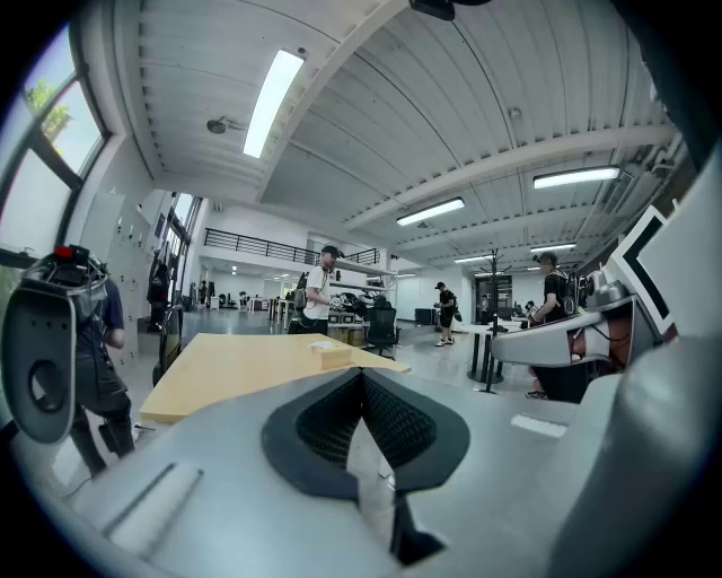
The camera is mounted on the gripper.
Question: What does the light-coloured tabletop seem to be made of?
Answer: Wood or a wood-like board

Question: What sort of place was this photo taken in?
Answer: It was taken inside a large, open workshop or lab-like space.

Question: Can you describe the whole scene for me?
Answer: A fisheye view looks out over a large, bright indoor workspace with a white ceiling and long strip lights. Dark gripper fingers and grey and white machine parts fill the foreground, with a light-coloured table just beyond them. Several people are standing around the room, and there is an office chair and shelving further back.

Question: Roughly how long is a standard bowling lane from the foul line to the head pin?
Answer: It is about 18 metres, or 60 feet, long.

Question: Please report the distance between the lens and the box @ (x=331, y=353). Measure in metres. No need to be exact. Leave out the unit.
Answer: 0.7

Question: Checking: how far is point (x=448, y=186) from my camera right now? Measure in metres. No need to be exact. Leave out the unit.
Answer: 2.0

